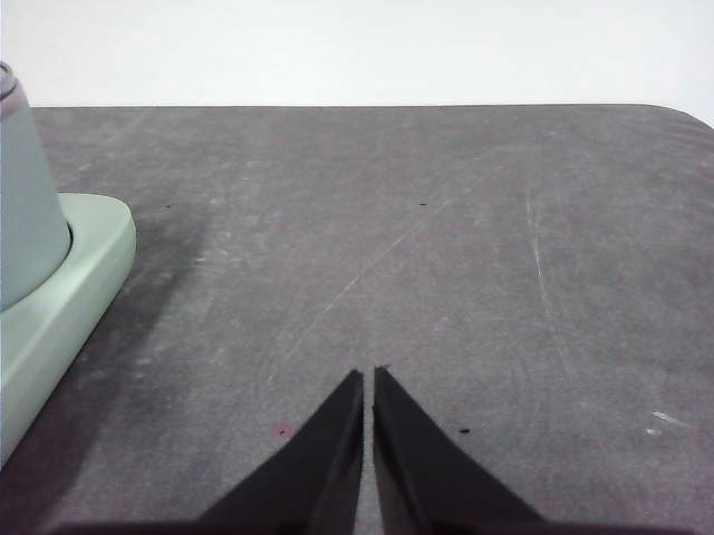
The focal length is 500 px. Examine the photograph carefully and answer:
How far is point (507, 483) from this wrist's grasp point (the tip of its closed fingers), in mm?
142

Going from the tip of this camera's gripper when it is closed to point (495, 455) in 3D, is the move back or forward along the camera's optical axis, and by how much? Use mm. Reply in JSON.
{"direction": "forward", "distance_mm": 119}

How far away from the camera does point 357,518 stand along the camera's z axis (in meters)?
0.215

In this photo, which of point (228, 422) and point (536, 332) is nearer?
point (228, 422)

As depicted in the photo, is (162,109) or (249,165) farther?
(162,109)

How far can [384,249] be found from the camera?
391 mm

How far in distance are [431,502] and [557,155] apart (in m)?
0.543

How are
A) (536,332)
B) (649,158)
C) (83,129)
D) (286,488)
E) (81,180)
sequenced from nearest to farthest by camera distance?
(286,488) < (536,332) < (81,180) < (649,158) < (83,129)

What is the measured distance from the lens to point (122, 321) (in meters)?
0.318

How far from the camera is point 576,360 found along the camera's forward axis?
295mm

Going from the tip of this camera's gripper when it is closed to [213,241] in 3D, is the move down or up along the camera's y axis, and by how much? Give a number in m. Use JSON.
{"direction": "up", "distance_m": 0.049}

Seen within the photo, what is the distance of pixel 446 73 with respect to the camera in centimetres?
67.3

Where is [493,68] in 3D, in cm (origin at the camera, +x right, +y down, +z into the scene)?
(17.0, -26.3, 67.2)

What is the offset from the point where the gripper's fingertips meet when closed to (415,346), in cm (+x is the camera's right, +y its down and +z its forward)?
(2.9, 1.9, 18.0)

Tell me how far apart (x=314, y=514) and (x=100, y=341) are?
28.1cm

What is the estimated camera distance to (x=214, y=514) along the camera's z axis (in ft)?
0.224

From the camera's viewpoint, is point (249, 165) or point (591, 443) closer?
point (591, 443)

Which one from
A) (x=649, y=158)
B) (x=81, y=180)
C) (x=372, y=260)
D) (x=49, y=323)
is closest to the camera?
(x=49, y=323)

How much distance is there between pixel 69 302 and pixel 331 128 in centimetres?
42.5

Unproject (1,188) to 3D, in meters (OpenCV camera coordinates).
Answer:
(-0.164, -0.035, 0.227)

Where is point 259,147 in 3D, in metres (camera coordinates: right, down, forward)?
(-0.119, -0.132, 0.561)

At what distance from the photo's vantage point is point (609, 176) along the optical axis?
507 millimetres

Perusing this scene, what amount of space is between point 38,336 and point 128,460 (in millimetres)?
71

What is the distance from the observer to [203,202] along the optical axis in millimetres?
452

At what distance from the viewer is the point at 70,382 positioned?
0.905 feet

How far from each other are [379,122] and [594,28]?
30.1 cm

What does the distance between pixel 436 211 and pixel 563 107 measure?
1.212ft
